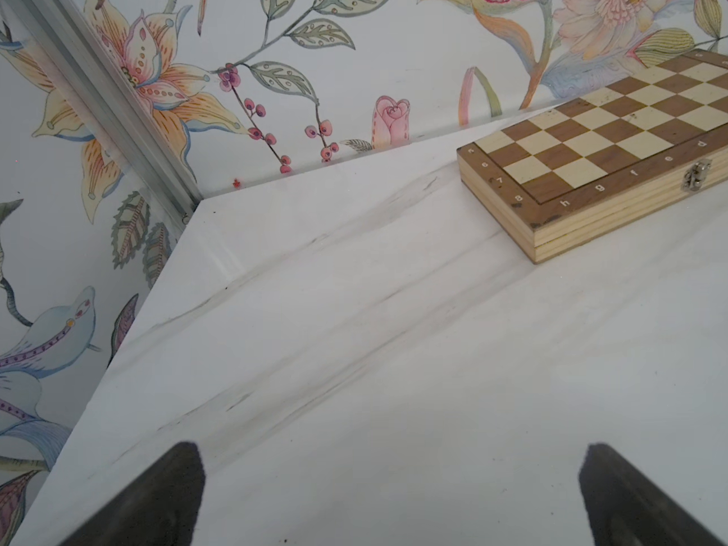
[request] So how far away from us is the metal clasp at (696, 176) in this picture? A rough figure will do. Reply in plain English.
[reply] Somewhere near 225 mm.
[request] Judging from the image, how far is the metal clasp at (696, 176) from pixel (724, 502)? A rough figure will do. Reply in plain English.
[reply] Straight line: 186 mm.
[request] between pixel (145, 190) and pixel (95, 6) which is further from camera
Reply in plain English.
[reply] Pixel (145, 190) is the farther one.
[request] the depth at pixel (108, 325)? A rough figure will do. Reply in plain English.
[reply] Close to 395 mm.
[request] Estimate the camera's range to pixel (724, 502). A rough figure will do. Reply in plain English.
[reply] 137 mm from the camera.
